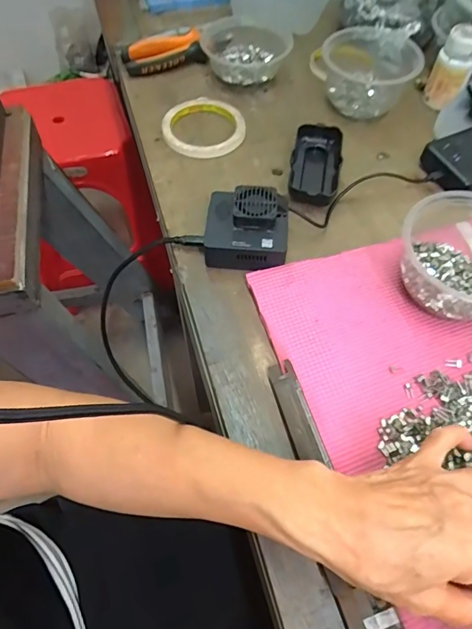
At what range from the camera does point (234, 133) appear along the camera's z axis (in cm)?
51.0

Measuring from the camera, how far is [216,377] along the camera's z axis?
1.199 feet

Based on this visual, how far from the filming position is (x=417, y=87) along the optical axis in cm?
56.0

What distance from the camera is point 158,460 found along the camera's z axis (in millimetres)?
274

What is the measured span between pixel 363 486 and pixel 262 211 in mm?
250

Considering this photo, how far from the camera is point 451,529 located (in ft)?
0.77

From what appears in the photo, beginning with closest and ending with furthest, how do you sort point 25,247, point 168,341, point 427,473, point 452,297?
point 427,473, point 452,297, point 25,247, point 168,341

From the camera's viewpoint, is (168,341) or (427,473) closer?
(427,473)

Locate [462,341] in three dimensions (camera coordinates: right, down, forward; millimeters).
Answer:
(195, 24, 374)

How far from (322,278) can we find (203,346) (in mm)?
127

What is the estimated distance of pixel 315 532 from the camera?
242 millimetres

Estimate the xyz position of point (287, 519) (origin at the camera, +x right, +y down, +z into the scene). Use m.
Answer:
(0.029, 0.116, 0.246)

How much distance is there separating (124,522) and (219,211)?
380mm

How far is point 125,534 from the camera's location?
1.688 feet

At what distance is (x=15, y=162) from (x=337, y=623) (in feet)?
1.91

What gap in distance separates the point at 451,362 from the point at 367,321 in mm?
75

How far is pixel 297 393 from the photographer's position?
342mm

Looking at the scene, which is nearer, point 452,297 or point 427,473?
point 427,473

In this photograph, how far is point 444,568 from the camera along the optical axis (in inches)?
9.01

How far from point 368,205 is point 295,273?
132 millimetres

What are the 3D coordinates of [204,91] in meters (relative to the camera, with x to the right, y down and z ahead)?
(-0.041, -0.290, 0.564)

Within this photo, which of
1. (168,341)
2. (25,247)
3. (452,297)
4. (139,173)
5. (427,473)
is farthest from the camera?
(168,341)

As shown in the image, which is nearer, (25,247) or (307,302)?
(307,302)
